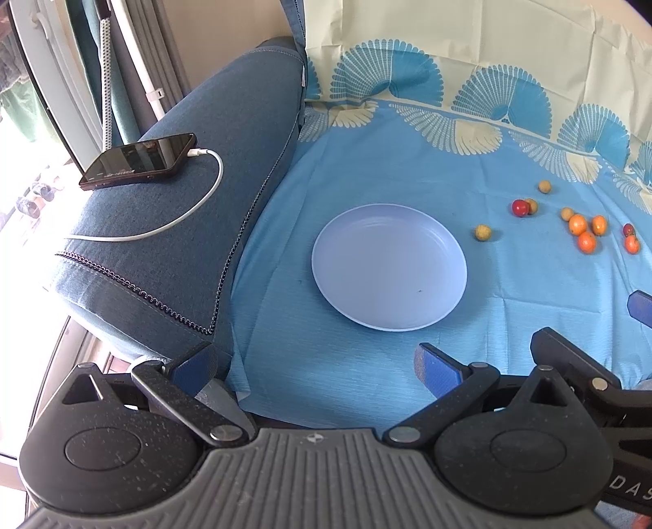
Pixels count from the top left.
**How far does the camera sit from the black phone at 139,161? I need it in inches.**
About 11.5in

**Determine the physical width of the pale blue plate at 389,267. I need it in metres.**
About 0.197m

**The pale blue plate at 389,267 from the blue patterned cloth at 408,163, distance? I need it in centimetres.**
About 23.7cm

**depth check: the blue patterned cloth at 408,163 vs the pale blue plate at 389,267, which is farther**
The blue patterned cloth

